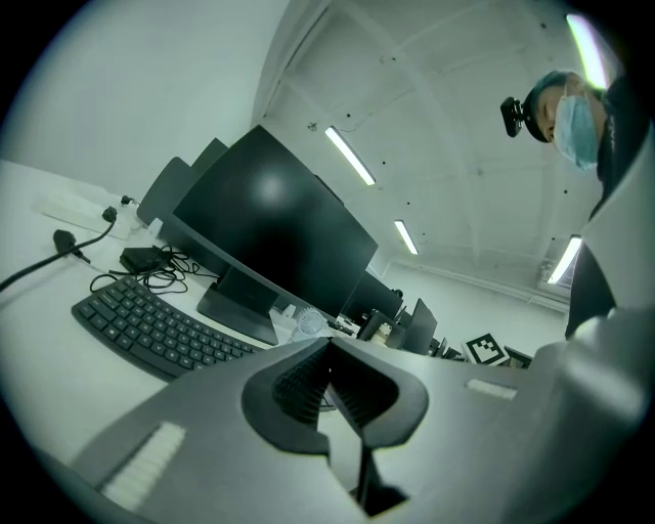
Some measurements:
What is the distance between the spot at pixel (x=450, y=309) and the spot at pixel (x=394, y=213), measured point to point?
[A] 1304.2 cm
[B] 607.0 cm
[C] 282.5 cm
[D] 2802.1 cm
-> [C] 282.5 cm
I want to know how far the spot at pixel (x=361, y=301) is from the spot at pixel (x=372, y=359).
[A] 111.0 cm
[B] 203.1 cm
-> [A] 111.0 cm
Pick the farther one: the spot at pixel (x=361, y=301) or the spot at pixel (x=292, y=162).
[A] the spot at pixel (x=292, y=162)
[B] the spot at pixel (x=361, y=301)
-> [B] the spot at pixel (x=361, y=301)
Need the closer of the spot at pixel (x=372, y=359) and the spot at pixel (x=364, y=282) to the camera.
[A] the spot at pixel (x=372, y=359)
[B] the spot at pixel (x=364, y=282)
-> [A] the spot at pixel (x=372, y=359)
If I drew a straight line from the spot at pixel (x=398, y=181) to the spot at pixel (x=292, y=162), how long would it be?
[A] 206.6 cm
[B] 755.8 cm
[C] 490.5 cm
[D] 318.3 cm
-> [D] 318.3 cm
which one closer to camera, the spot at pixel (x=398, y=181) or the spot at pixel (x=394, y=213)?
[A] the spot at pixel (x=394, y=213)
[B] the spot at pixel (x=398, y=181)
-> [B] the spot at pixel (x=398, y=181)
